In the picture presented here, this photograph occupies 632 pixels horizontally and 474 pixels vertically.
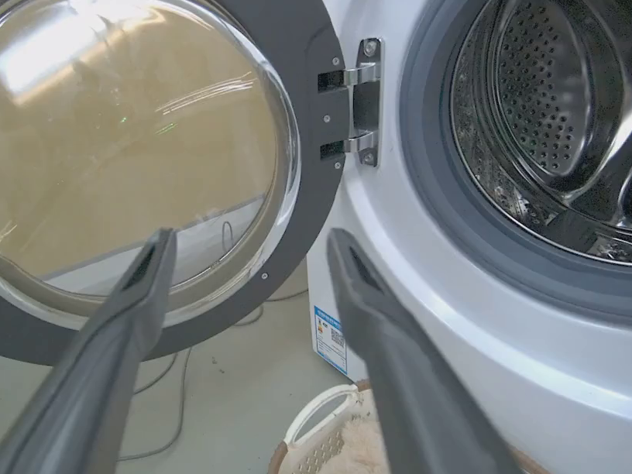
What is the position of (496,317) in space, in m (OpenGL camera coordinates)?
(0.184, -0.084, -0.436)

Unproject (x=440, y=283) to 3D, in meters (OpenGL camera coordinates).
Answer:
(0.139, -0.053, -0.469)

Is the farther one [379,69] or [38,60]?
[379,69]

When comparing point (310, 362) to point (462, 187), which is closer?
point (462, 187)

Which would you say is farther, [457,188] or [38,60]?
[457,188]

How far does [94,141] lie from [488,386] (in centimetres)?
46.8

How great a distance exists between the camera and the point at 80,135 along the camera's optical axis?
0.880 ft

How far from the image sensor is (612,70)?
23.11 inches

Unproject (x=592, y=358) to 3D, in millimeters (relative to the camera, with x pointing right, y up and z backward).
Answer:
(243, -107, -382)

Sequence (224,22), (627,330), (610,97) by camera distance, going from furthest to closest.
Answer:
(610,97) > (627,330) > (224,22)

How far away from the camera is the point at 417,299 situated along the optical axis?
0.48m

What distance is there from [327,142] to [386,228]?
0.14 m

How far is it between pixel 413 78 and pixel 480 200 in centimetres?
16.0

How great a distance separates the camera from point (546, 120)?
683 mm

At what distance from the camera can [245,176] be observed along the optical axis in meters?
0.35

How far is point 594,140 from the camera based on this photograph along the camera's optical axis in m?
0.64

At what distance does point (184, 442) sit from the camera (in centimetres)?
59.0

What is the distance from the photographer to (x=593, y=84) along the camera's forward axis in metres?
0.61

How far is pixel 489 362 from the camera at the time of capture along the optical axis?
0.44 m

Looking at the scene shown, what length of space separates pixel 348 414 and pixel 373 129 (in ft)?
1.14

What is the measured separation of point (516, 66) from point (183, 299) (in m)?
0.67

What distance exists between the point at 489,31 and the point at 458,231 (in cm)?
44.7

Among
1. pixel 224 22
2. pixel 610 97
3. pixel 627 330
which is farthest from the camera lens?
pixel 610 97
